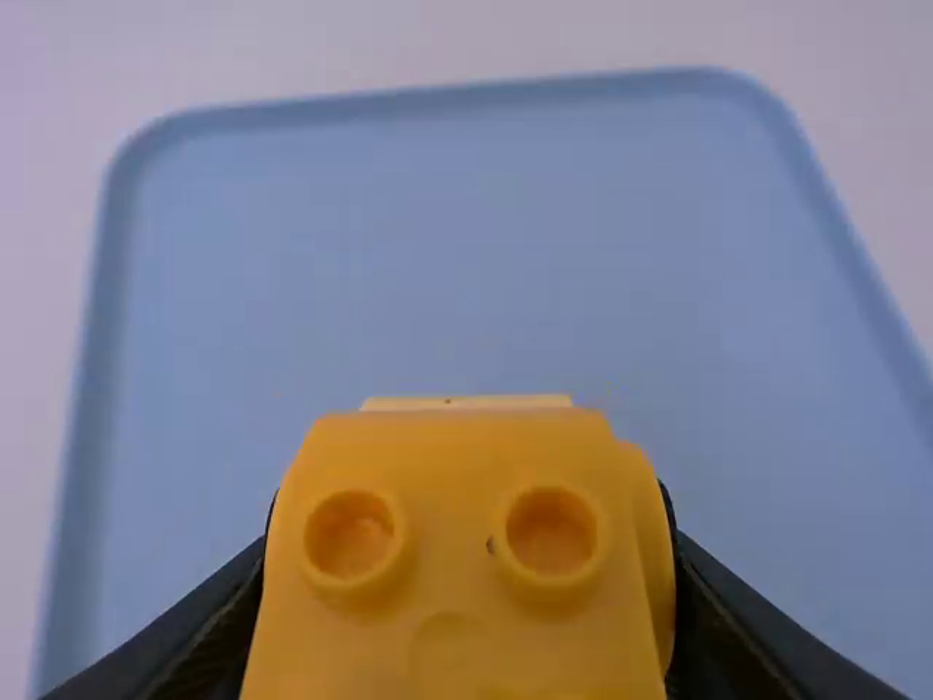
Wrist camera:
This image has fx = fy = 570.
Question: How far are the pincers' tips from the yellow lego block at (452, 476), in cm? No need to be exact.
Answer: 3

